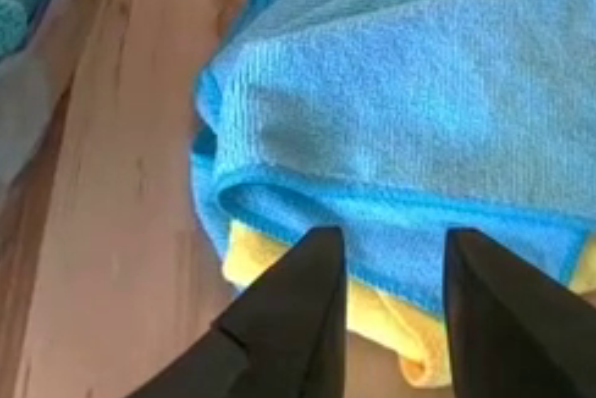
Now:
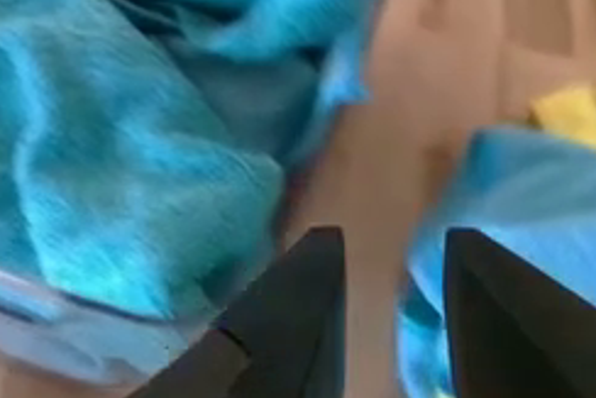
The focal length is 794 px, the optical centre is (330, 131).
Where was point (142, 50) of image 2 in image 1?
out of view
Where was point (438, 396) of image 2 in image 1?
[232, 224]
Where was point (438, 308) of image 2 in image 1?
[224, 139]
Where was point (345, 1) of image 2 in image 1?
out of view
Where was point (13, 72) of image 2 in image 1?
out of view
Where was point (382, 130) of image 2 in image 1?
out of view
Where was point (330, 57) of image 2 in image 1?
out of view
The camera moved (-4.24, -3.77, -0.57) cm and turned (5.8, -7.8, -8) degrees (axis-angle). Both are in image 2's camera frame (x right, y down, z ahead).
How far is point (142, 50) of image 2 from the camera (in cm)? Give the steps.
Same point in image 1: out of view, so can't triangulate
Estimated depth ≈ 27.2 cm
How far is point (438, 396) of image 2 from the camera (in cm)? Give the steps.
Same point in image 1: (232, 224)
Lens distortion: small
With the camera's turn undone = (232, 224) rotated by (-5.8, 7.8, 8) degrees = (322, 298)
Disparity in x = 322 − 438 = -116 px
Pixels from centre = 322 − 330 = -8 px
Depth = (focal length × move right − pixels from centre × move ahead) ÷ disparity = (794 × (-4.24) − (-8) × (-0.57)) ÷ (-116) = (-3366.56 − 4.56) ÷ (-116) = -3371.12 ÷ (-116) = 29.1 cm
